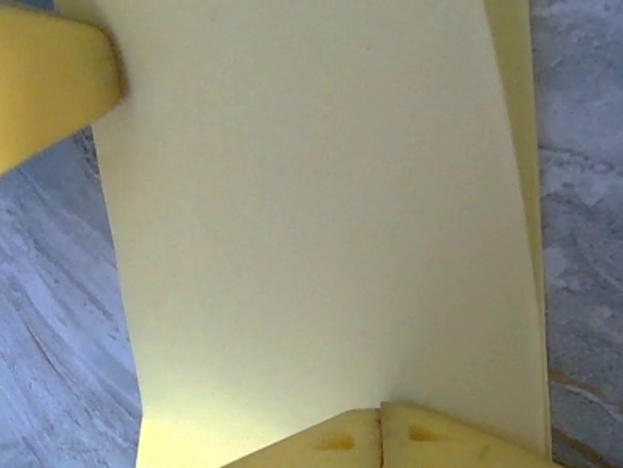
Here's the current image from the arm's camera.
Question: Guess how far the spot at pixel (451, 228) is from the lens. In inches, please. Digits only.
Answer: 2.9

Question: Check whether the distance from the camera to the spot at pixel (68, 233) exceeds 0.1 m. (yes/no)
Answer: Yes

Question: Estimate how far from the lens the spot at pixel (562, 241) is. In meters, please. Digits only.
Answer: 0.067

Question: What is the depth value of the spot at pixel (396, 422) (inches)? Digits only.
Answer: 3.3

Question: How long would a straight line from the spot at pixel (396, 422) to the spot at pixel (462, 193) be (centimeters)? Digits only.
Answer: 3.3

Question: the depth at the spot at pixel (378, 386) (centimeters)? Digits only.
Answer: 9.2

